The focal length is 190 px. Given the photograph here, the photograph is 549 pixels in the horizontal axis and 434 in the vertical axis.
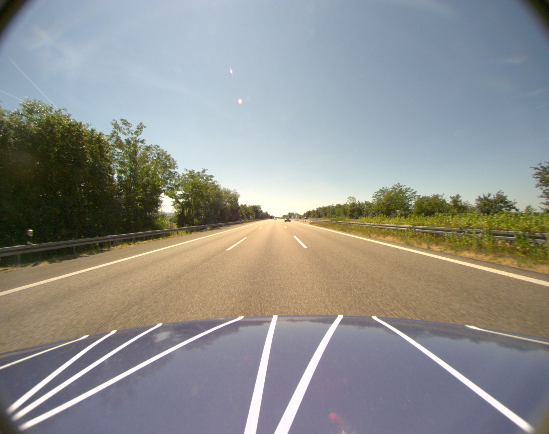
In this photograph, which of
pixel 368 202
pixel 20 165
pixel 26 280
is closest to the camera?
pixel 26 280

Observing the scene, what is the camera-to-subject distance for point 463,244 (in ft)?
26.7

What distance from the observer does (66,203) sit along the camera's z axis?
11.8 meters

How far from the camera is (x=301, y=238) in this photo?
14.4m

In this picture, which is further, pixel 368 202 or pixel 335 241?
pixel 368 202

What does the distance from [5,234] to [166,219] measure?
1456cm

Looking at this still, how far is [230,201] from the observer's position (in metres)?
52.8

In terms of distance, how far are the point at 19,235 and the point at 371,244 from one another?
59.9ft

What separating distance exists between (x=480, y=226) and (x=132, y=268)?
13.4 metres

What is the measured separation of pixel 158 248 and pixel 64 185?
723 centimetres

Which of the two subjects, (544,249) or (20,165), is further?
(20,165)

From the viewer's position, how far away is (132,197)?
16.6m

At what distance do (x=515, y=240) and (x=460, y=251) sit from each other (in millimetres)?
1596

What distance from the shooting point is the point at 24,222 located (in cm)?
986

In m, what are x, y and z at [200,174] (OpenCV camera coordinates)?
(-12.35, -7.31, 31.85)

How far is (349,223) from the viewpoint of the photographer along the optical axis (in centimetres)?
2054

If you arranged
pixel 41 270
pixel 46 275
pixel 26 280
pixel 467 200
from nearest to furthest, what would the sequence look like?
1. pixel 26 280
2. pixel 46 275
3. pixel 41 270
4. pixel 467 200

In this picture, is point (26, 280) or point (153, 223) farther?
point (153, 223)

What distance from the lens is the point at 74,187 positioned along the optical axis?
13078 mm

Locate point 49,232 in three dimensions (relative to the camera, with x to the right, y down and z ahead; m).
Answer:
(-13.00, 0.77, 11.08)

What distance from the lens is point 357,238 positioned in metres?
12.9

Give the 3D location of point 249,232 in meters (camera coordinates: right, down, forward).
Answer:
(-2.86, 1.48, 21.22)

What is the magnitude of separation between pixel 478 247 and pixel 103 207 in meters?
22.9
